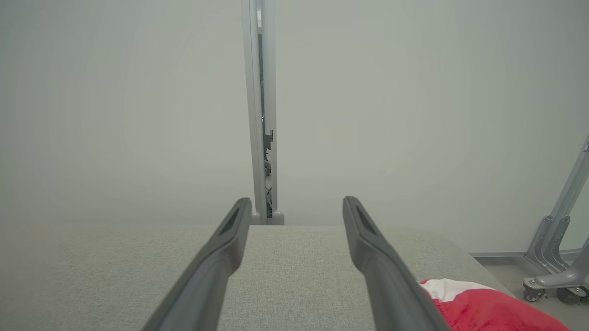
1. Which object, the spot at pixel [442, 302] or the spot at pixel [418, 293], has more distance to the camera?
the spot at pixel [442, 302]
2. How far away does the spot at pixel [407, 70] sit from the point where this was shot? No need to be exact. Don't use digits.
fifty-eight centimetres
3. If you measured from the camera, would the spot at pixel [367, 151] or the spot at pixel [413, 299] be closer?
the spot at pixel [413, 299]
4. what is distance of the spot at pixel [304, 149] to the camera
No need to be exact. Don't use digits.
sixty-seven centimetres
